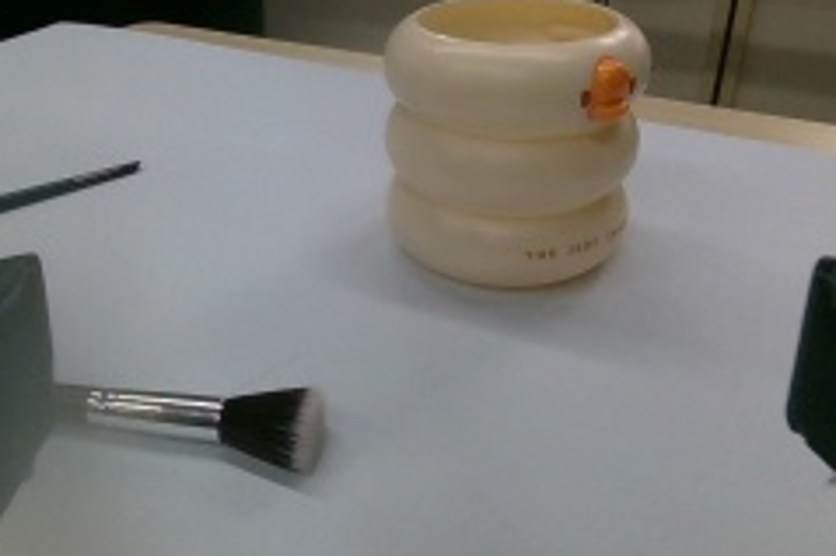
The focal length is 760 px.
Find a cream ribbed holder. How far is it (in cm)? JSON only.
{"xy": [515, 68], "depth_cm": 26.0}
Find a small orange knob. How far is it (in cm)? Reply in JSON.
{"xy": [613, 82], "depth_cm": 26.1}
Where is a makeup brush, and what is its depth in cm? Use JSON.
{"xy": [264, 424], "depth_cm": 22.6}
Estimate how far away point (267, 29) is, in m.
1.94
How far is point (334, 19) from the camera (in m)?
1.83
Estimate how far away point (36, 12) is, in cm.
105.7
